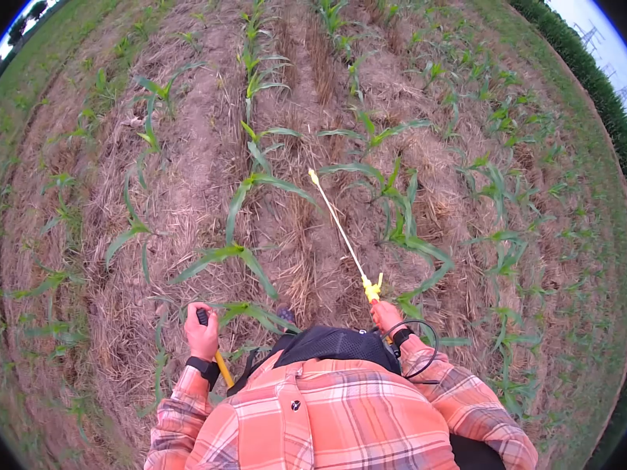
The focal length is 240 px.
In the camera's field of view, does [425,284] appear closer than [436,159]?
Yes

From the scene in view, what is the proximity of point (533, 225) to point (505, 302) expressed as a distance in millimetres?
750

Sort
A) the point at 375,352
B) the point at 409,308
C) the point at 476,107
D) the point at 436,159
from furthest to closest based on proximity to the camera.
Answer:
the point at 476,107, the point at 436,159, the point at 409,308, the point at 375,352

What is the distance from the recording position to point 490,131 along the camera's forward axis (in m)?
1.635

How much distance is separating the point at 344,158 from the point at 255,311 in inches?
39.33

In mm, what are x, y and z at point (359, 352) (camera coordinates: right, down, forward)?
(74, 189, 353)

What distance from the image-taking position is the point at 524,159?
1.614 m

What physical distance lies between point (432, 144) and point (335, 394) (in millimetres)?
1775

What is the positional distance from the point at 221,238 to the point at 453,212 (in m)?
1.279

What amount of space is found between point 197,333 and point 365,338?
30.4cm

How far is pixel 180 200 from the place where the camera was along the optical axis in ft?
3.709

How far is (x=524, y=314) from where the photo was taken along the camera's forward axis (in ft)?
4.486

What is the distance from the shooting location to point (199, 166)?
3.943ft

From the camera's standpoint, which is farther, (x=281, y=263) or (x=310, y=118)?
(x=310, y=118)

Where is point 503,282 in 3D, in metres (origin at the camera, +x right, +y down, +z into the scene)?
(1.425, 0.345, 1.366)

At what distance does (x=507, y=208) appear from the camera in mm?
1522

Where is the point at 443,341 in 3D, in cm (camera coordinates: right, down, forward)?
(58.6, 47.6, 89.4)

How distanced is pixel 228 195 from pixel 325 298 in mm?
753

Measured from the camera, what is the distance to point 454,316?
1.233 m

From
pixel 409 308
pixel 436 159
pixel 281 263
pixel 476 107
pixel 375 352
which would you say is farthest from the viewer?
pixel 476 107

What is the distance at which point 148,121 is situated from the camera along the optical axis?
0.874 metres

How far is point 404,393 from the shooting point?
0.720 ft

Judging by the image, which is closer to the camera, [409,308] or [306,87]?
[409,308]
